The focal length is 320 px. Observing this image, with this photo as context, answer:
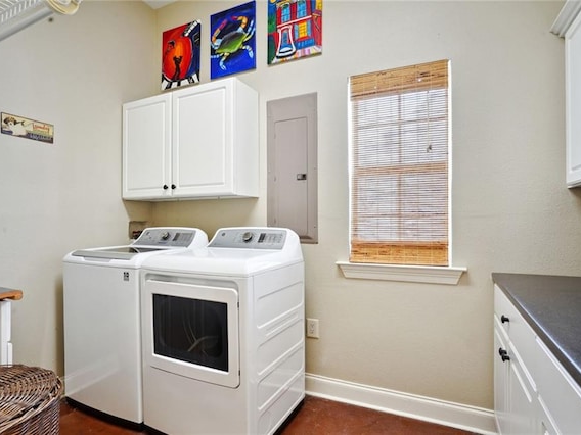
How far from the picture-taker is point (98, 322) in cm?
186

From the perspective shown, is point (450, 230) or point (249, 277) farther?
point (450, 230)

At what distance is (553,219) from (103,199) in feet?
9.36

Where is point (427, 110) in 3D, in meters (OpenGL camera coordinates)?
(0.81, 0.63, -1.94)

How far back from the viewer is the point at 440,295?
191cm

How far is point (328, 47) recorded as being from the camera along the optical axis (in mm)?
2198

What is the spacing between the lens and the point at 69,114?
2175 millimetres

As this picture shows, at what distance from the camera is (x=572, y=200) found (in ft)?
5.48

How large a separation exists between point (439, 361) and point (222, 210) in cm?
178

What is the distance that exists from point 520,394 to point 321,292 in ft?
3.91

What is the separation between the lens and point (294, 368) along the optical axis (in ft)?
6.44

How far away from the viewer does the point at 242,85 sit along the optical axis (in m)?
2.23

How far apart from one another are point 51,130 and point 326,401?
252 cm

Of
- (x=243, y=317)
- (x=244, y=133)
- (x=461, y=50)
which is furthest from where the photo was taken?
(x=244, y=133)

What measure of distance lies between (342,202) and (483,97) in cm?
98

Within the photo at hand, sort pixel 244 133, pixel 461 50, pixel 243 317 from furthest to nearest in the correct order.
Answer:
pixel 244 133, pixel 461 50, pixel 243 317

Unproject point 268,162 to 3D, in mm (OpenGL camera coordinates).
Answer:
(-163, 402, -2375)

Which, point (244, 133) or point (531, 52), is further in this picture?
point (244, 133)

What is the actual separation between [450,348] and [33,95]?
2938mm

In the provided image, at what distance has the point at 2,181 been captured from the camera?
1817 mm

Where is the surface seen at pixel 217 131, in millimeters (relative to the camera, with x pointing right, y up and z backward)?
(-498, 587, -2186)

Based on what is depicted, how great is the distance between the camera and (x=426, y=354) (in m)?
1.94

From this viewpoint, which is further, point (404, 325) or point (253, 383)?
point (404, 325)
